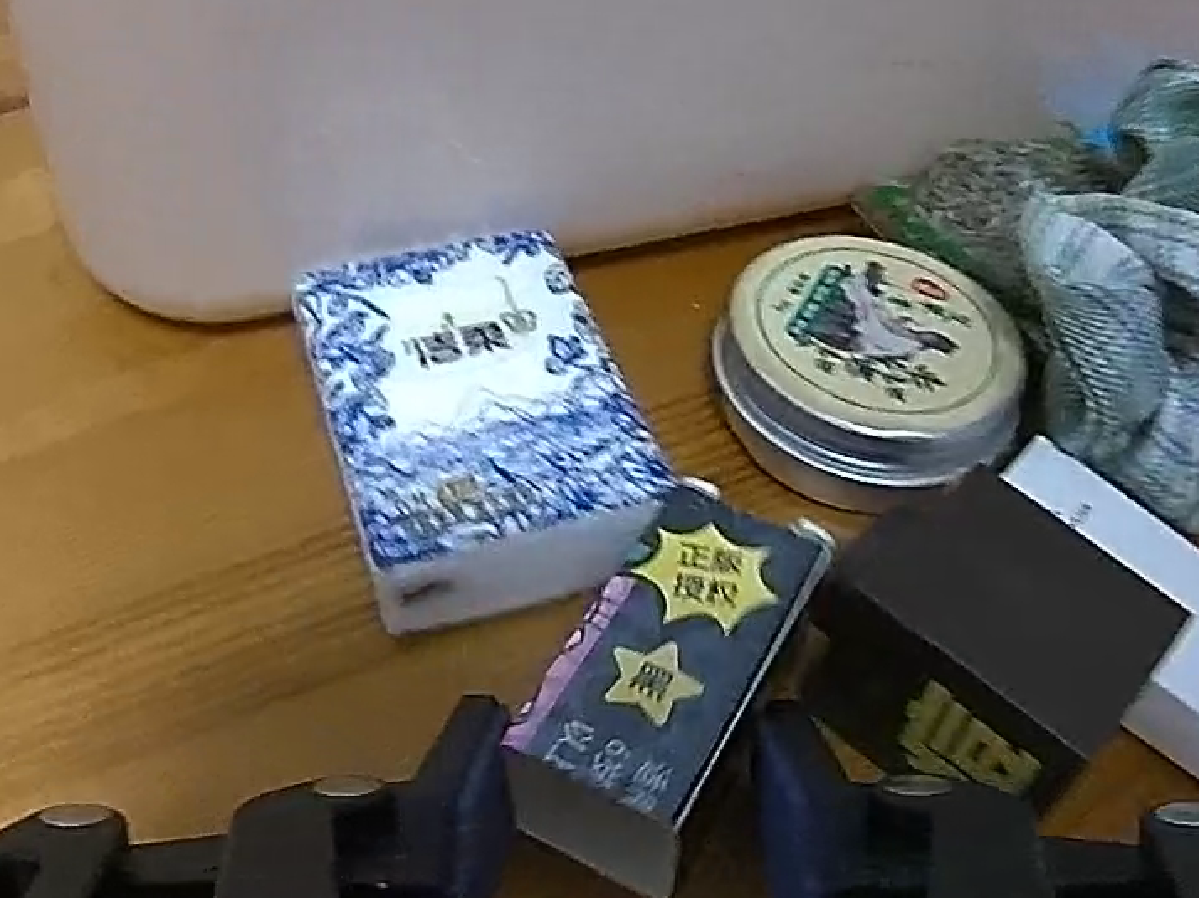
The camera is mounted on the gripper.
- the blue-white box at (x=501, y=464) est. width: 5 cm
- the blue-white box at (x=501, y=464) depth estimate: 18 cm
